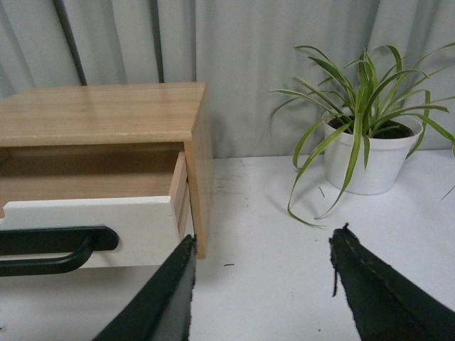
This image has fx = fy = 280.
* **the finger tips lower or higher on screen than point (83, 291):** higher
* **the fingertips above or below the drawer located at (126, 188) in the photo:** below
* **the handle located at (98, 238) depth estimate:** 25 cm
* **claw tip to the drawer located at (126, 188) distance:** 31 cm
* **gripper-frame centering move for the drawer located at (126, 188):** 14 cm to the left, then 14 cm down
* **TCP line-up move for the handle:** 12 cm to the left, then 10 cm down
